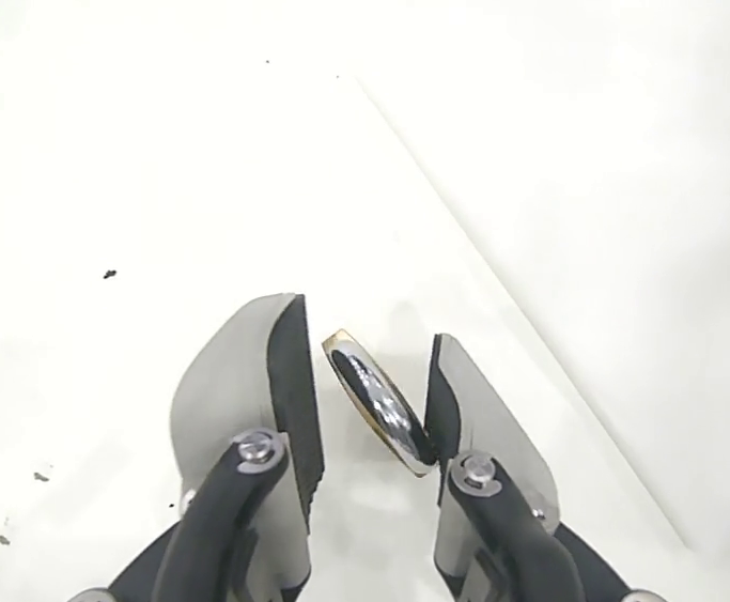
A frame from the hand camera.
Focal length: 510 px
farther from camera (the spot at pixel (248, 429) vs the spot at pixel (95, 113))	The spot at pixel (95, 113).
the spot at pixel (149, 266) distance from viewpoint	17.3 cm.
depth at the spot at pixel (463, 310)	17.0 cm.
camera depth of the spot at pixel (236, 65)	18.4 cm.
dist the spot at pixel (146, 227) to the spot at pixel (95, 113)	4.4 cm.
